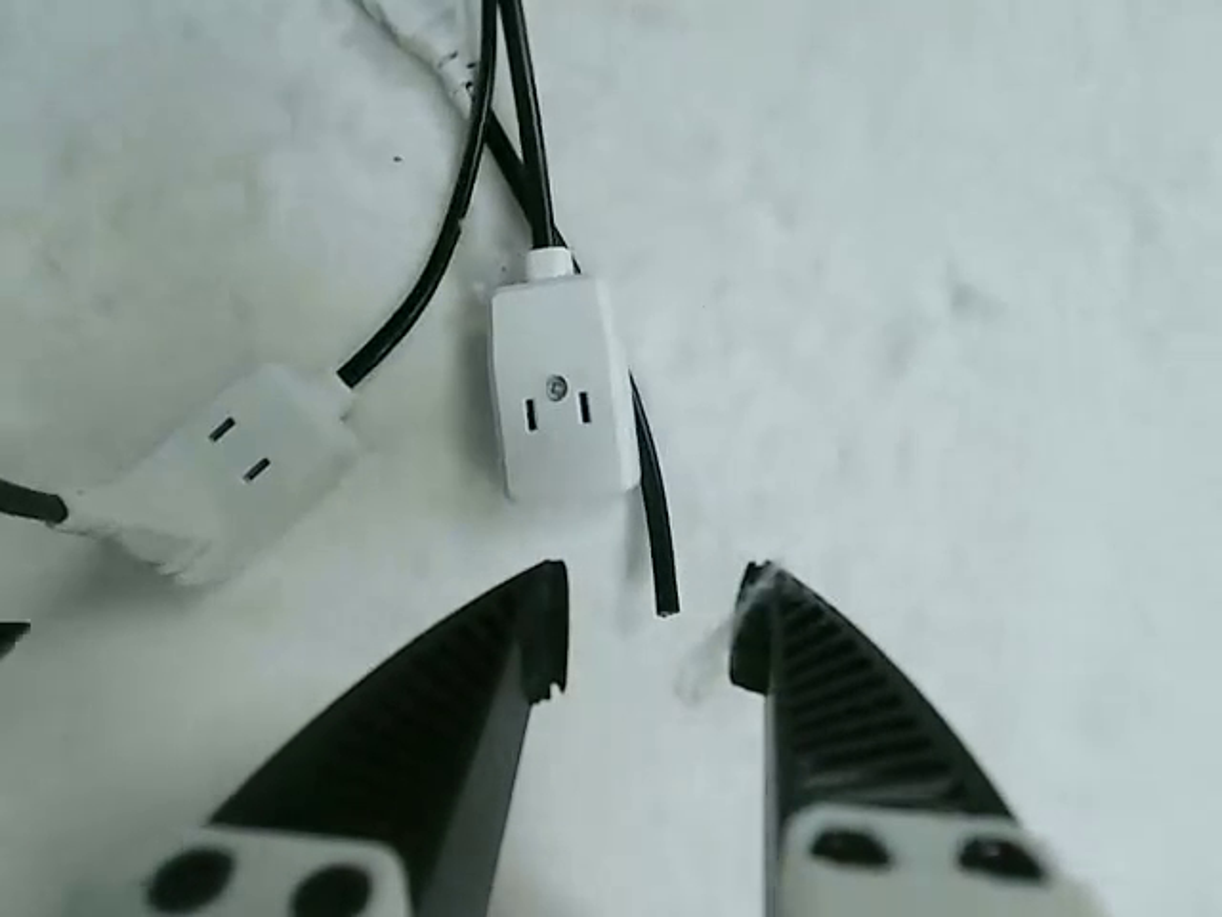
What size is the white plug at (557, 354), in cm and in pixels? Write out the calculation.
Real span ≈ 5.4 cm
Edge pixels: (544, 251), (575, 498)
Span in pixels = sqrt((575 - 544)^2 + (498 - 251)^2) = 249 px
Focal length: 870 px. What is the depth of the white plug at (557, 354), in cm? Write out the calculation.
Depth = focal length * real span / span in pixels = 870 * 5.4 / 249 = 18.9 cm
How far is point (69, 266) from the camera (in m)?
0.21
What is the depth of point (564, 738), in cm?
20.7
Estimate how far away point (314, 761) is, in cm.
8.8
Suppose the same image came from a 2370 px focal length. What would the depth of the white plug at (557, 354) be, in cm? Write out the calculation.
Depth = focal length * real span / span in pixels = 2370 * 5.4 / 249 = 51.4 cm
